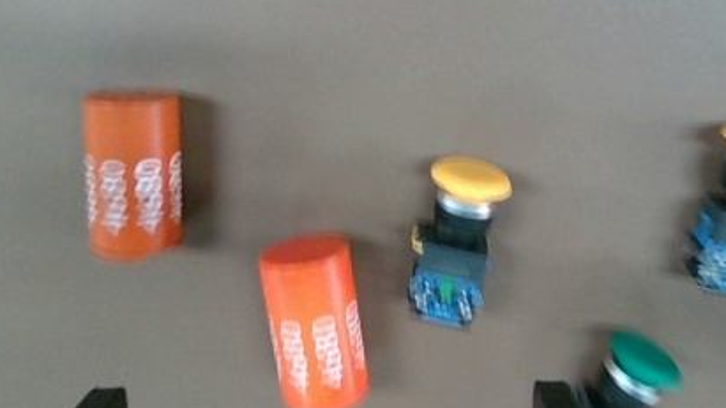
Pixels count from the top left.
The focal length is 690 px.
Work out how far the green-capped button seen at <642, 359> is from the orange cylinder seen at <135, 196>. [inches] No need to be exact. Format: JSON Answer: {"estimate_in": 10}
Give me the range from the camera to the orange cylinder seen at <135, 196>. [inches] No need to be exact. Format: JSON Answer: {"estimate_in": 13}
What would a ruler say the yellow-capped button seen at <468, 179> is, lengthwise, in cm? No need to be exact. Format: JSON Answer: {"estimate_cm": 4}
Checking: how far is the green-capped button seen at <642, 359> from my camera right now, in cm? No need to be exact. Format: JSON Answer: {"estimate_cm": 34}
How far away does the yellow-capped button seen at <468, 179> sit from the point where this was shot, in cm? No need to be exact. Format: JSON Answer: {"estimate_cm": 33}
